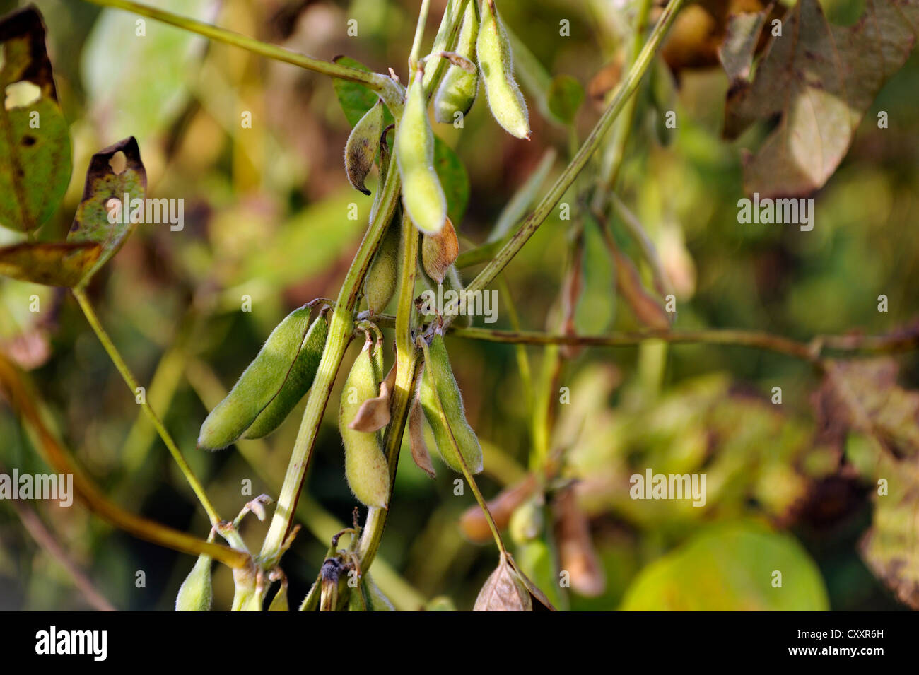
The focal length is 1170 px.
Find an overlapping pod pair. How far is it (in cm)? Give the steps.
Location: (418, 162)
Edges: (418, 70), (428, 233)
Apparent size = √((428 − 418)² + (233 − 70)²) = 163 px
True size ≈ 3.9 cm
Depth = focal length × true size ÷ apparent size = 1170 × 3.9 ÷ 163 = 28.0 cm
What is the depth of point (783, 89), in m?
0.406
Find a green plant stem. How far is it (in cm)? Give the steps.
Location: (327, 373)
Edges: (266, 568), (394, 166)
Apparent size = √((394 − 266)² + (568 − 166)²) = 422 px
True size ≈ 11.2 cm
Depth = focal length × true size ÷ apparent size = 1170 × 11.2 ÷ 422 = 31.1 cm
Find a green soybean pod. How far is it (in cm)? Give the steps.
Location: (364, 442)
Edges: (364, 345), (367, 505)
Apparent size = √((367 − 364)² + (505 − 345)²) = 160 px
True size ≈ 4.2 cm
Depth = focal length × true size ÷ apparent size = 1170 × 4.2 ÷ 160 = 30.7 cm
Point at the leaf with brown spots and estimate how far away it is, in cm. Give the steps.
Location: (111, 200)
Edges: (85, 283), (131, 136)
Apparent size = √((131 − 85)² + (283 − 136)²) = 154 px
True size ≈ 4.4 cm
Depth = focal length × true size ÷ apparent size = 1170 × 4.4 ÷ 154 = 33.4 cm
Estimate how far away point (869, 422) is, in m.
0.486
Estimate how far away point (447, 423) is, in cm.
30.9
